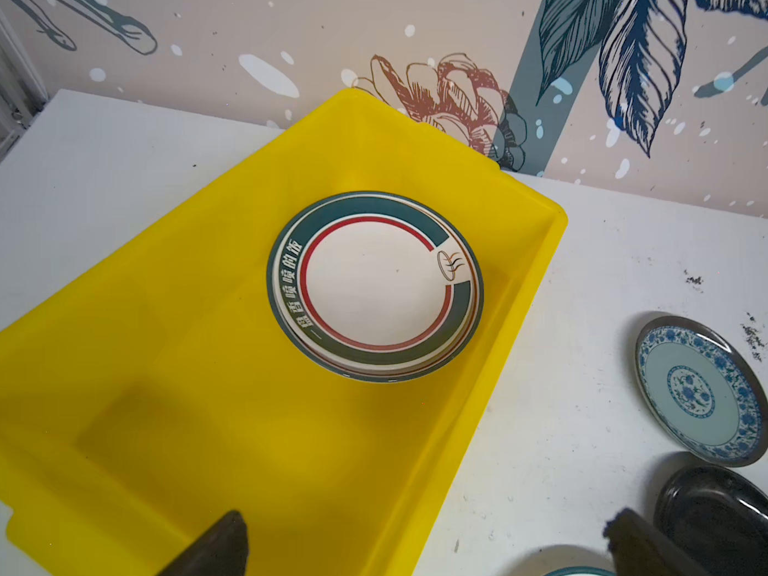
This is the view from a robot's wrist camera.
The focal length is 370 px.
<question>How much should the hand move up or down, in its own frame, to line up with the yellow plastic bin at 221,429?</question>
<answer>10.9 centimeters down.</answer>
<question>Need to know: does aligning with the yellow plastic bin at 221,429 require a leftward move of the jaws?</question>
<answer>yes</answer>
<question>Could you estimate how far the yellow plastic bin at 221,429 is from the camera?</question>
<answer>27.9 centimeters.</answer>
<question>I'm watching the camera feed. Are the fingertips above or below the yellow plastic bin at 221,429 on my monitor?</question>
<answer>Below.</answer>
